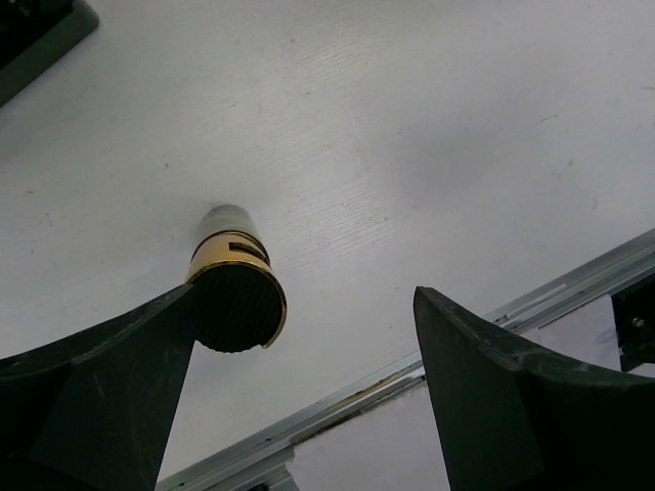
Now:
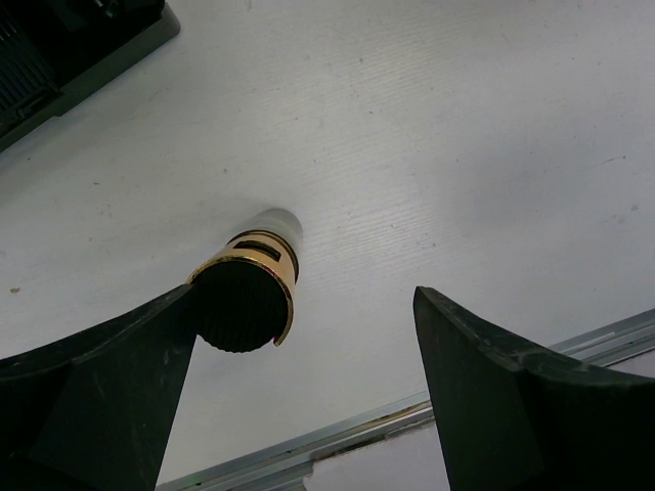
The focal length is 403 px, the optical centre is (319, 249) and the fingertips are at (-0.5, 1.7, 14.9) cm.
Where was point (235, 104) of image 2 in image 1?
[169, 96]
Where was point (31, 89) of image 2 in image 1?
out of view
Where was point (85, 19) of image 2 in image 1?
[5, 23]
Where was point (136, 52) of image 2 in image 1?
[54, 49]
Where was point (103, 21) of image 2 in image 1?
[20, 23]
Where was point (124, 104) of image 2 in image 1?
[49, 106]
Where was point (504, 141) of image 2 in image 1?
[441, 110]
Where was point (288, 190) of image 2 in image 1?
[234, 179]
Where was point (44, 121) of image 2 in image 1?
out of view
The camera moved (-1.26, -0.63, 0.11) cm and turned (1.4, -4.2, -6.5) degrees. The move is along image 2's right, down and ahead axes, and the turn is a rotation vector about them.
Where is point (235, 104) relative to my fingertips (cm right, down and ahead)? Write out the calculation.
Same point in image 1: (169, 96)
Lens distortion: small, but the shift is too small to rely on once the turn is undone
Estimated depth ≈ 29.7 cm
Right of the camera = (x − centre x) × depth ÷ focal length = (235 − 319) × 29.7 ÷ 403 = -6.2 cm
Down from the camera = (y − centre y) × depth ÷ focal length = (104 − 249) × 29.7 ÷ 403 = -10.7 cm
From the fingertips = (right, down, depth) − fingertips = (-6.2, -10.7, 29.7) − (-0.5, 1.7, 14.9) = (-5.7, -12.4, 14.8) cm
Would the fingertips close on that exact spot? no
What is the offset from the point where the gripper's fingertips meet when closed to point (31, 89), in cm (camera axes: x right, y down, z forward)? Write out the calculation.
Same point in image 1: out of view, so can't triangulate
Estimated depth ≈ 23.4 cm
Right of the camera ≈ -17.0 cm
Down from the camera ≈ -9.4 cm
From the fingertips = (right, down, depth) − fingertips = (-17.0, -9.4, 23.4) − (-0.5, 1.7, 14.9) = (-16.5, -11.1, 8.5) cm
Would the fingertips close on that exact spot? no
